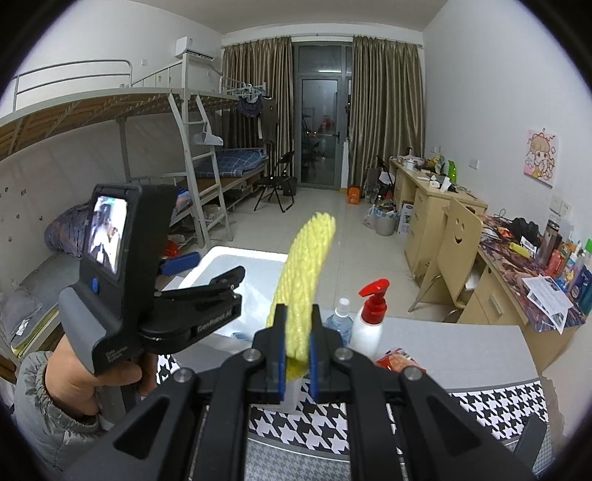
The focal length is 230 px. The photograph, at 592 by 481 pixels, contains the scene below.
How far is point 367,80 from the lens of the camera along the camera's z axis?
2.584 m

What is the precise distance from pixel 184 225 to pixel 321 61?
3.275 m

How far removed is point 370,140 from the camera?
3.049m

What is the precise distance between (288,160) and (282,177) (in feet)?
1.284

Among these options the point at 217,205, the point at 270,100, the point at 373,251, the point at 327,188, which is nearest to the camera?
the point at 373,251

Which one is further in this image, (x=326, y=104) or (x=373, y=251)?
(x=326, y=104)

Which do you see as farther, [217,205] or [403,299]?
[217,205]

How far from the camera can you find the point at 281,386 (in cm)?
6.6

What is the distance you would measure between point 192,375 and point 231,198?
3157 mm

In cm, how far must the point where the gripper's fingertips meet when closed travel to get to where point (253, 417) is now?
25.0

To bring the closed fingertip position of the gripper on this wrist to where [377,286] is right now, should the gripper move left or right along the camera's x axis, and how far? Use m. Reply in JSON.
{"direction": "right", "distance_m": 0.082}

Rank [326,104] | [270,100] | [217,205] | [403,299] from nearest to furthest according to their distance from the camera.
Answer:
[403,299], [217,205], [270,100], [326,104]

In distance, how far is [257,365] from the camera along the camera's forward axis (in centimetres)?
7.3

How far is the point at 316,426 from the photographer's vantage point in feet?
0.825

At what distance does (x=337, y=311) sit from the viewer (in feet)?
1.027

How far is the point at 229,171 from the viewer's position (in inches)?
110.60

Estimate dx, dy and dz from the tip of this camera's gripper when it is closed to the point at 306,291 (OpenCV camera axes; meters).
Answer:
(0.004, -0.016, -0.015)

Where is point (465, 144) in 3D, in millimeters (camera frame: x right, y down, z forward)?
(1670, -1060, 1584)

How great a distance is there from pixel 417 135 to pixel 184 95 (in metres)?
3.175

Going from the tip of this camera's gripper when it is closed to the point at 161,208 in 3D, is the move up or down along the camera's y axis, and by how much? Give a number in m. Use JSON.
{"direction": "up", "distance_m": 0.060}

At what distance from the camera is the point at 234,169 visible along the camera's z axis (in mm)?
2867

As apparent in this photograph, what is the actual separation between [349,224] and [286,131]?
1897 mm

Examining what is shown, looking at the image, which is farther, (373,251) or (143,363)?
(373,251)

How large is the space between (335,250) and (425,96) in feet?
9.533

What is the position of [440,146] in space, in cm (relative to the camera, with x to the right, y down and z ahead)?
(183.2, -134.3, 221.9)

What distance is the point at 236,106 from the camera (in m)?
2.563

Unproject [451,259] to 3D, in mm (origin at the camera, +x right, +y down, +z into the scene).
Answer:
(788, 37, 962)
